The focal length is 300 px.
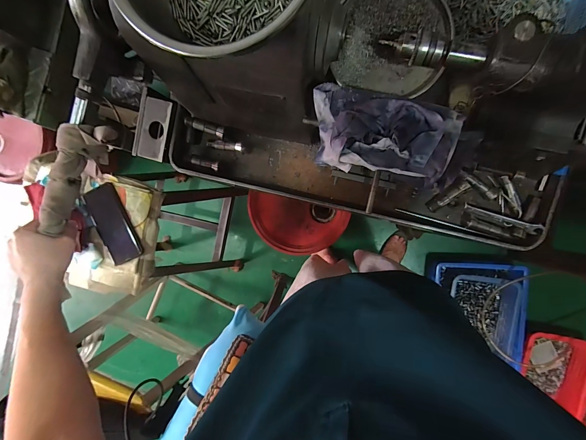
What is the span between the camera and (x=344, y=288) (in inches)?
16.93

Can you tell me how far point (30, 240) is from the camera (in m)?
0.387

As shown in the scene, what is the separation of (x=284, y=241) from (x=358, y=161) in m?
0.614

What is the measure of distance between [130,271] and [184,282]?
1.946 ft

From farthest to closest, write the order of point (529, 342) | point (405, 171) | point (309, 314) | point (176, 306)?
1. point (176, 306)
2. point (529, 342)
3. point (309, 314)
4. point (405, 171)

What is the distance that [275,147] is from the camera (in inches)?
23.15

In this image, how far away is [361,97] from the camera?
13.56 inches

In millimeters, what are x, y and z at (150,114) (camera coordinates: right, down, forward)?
(-269, -196, 583)

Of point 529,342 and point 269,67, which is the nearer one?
point 269,67

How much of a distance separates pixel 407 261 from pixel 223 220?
2.435 feet

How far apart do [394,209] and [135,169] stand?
3.769 feet

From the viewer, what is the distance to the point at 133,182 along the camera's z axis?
64.8cm

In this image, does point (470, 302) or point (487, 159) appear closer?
point (487, 159)

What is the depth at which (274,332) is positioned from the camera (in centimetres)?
37.4

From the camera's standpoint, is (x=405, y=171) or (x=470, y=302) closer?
(x=405, y=171)

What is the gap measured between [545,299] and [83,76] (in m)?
1.704

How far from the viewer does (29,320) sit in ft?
1.102

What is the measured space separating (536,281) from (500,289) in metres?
0.401

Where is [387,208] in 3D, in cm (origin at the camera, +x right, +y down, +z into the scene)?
(17.9, -2.0, 56.3)

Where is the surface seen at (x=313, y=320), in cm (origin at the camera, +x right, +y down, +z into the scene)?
(2.6, 12.5, 36.7)

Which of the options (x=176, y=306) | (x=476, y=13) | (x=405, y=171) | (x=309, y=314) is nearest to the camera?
(x=405, y=171)

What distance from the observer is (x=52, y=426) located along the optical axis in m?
0.273

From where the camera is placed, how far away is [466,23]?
49.1 cm
